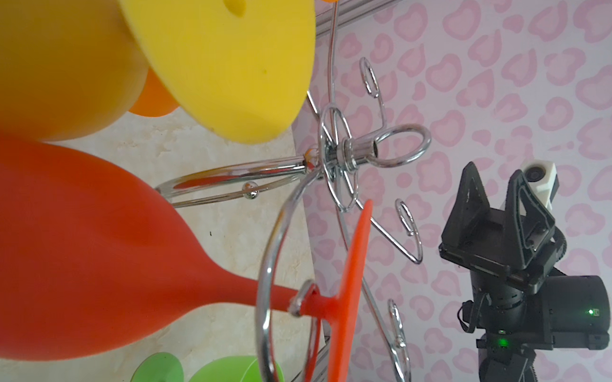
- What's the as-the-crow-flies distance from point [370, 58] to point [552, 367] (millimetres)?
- Roughly 749 millimetres.
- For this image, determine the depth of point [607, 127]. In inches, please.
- It's 22.3 inches away.
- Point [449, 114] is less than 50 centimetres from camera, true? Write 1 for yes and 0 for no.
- 0
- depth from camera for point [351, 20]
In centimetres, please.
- Roughly 78.5 centimetres from the viewpoint.
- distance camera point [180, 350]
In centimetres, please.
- Somewhere near 42.9 centimetres.
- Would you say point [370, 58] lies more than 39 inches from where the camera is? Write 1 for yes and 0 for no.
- 0
